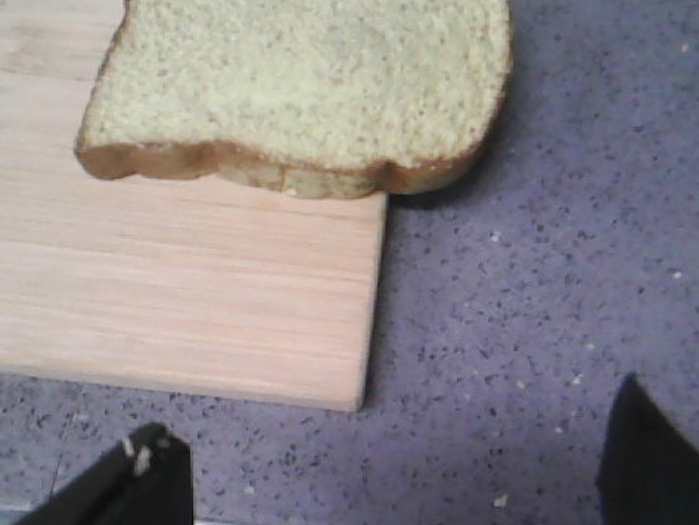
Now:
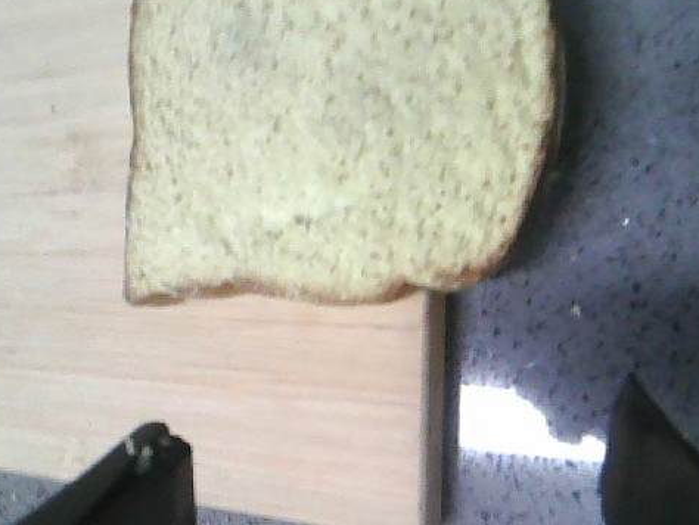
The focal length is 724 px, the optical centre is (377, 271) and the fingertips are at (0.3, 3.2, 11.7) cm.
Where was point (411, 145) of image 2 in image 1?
[401, 70]
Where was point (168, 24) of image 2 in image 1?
out of view
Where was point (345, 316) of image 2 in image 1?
[304, 206]
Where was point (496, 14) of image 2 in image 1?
[472, 5]
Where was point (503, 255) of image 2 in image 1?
[472, 153]
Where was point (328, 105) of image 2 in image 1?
[330, 31]
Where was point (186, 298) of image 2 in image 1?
[144, 161]
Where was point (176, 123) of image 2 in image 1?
[172, 19]
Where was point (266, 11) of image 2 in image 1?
out of view
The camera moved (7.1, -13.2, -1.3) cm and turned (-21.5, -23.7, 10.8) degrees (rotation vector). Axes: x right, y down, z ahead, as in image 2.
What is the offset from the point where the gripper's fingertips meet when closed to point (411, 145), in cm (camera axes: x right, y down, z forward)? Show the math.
In image 1: (401, 70)
Lens distortion: small
With the camera's turn undone = (401, 70) rotated by (21.5, 23.7, -10.8) degrees = (683, -358)
Shift in y = -358 - 145 = -503 px
Pixels from centre = -358 - 271 = -629 px
Depth = (focal length * move down - pixels from centre * move ahead) / shift = (724 * (-13.2) - (-629) * (-1.3)) / (-503) = (-9556.8 - 817.7) / (-503) = -10374.5 / (-503) = 20.6 cm
Right of the camera = (x - centre x) * depth / focal length = (411 - 377) * 20.6 / 724 = 1.0 cm
Down from the camera = (y - centre y) * depth / focal length = (145 - 271) * 20.6 / 724 = -3.6 cm
Offset = (right, down, depth) - fingertips = (1.0, -3.6, 20.6) - (0.3, 3.2, 11.7) = (0.7, -6.8, 8.9) cm
Between the fingers? no
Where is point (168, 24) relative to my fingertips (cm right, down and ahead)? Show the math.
In image 1: out of view, so can't triangulate
Estimated depth ≈ 24.5 cm
Right of the camera = (x - centre x) * depth / focal length = (168 - 377) * 24.5 / 724 = -7.1 cm
Down from the camera = (y - centre y) * depth / focal length = (24 - 271) * 24.5 / 724 = -8.4 cm
Offset = (right, down, depth) - fingertips = (-7.1, -8.4, 24.5) - (0.3, 3.2, 11.7) = (-7.4, -11.6, 12.8) cm
Between the fingers? no
